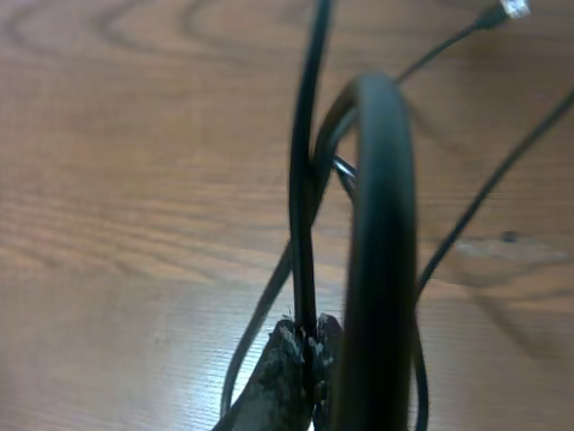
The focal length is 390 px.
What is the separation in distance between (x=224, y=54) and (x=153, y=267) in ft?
0.691

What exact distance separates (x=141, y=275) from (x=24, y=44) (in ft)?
0.917

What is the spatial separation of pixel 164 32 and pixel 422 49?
0.243 m

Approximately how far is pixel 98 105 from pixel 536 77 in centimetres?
39.8

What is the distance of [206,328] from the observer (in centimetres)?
35.6

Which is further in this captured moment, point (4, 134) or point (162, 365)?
point (4, 134)

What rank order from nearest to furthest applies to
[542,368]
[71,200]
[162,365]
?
[542,368]
[162,365]
[71,200]

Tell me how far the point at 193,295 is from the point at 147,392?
0.103 meters

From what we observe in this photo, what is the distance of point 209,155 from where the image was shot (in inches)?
14.26

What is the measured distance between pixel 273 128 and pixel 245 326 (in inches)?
7.02

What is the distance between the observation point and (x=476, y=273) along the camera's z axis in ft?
1.005

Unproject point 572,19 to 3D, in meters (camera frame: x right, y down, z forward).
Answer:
(0.227, -0.156, 0.298)

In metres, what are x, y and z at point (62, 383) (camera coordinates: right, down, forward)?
(-0.222, 0.166, 0.388)

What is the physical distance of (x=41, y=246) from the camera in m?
0.400

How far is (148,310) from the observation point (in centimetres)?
37.0

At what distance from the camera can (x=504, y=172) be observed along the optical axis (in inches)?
11.99

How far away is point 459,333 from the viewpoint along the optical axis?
0.307 meters

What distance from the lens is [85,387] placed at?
38.2 centimetres

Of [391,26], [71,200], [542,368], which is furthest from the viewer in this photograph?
[71,200]

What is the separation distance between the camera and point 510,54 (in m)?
0.307

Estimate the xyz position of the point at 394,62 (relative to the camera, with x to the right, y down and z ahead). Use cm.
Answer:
(9.2, -13.1, 32.8)

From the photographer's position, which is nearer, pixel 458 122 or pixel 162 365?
pixel 458 122

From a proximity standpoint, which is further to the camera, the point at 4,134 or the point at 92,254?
the point at 4,134
